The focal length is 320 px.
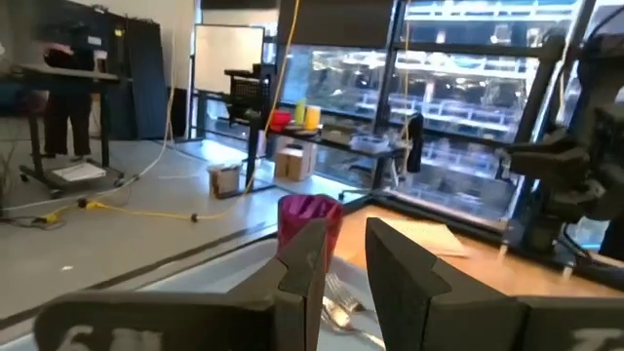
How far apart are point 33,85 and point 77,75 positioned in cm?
31.6

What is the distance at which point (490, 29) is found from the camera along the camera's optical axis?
2.886m

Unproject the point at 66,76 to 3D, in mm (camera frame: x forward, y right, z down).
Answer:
(2679, -2132, -874)

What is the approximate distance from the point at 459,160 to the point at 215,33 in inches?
120.39

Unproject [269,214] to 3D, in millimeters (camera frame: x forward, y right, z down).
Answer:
(2763, -397, 321)

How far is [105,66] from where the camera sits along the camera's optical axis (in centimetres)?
292.3

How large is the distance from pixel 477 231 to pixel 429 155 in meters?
2.797

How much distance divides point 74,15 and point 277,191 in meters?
2.386

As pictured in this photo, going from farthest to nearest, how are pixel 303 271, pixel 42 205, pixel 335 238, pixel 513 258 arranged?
pixel 42 205 → pixel 513 258 → pixel 335 238 → pixel 303 271

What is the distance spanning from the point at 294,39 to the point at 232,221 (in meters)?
2.410

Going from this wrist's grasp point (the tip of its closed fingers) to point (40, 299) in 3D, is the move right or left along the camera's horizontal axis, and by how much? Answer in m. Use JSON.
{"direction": "left", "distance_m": 1.324}

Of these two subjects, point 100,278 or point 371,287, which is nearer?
point 371,287

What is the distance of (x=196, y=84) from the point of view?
12.886 ft

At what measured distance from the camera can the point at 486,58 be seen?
296.7 centimetres

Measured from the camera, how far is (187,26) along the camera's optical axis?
4000 mm

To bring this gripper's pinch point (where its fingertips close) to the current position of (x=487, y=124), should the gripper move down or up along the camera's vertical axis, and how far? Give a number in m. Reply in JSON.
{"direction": "up", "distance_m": 0.539}

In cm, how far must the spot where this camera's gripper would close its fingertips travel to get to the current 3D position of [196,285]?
34.7

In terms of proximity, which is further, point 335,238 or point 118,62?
point 118,62

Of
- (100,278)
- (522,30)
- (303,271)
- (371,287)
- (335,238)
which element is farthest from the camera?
(522,30)

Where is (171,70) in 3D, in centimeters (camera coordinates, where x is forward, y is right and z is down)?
(399.3, -183.3, -137.1)

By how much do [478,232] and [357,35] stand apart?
3192mm

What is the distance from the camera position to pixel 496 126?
298.2 cm

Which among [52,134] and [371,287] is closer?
[371,287]

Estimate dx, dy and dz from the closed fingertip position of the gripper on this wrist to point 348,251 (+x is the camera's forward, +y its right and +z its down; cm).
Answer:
(45.2, 5.0, 11.0)

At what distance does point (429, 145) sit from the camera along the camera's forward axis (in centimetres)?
332.9

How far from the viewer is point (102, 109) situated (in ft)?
10.069

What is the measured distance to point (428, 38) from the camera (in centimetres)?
319.0
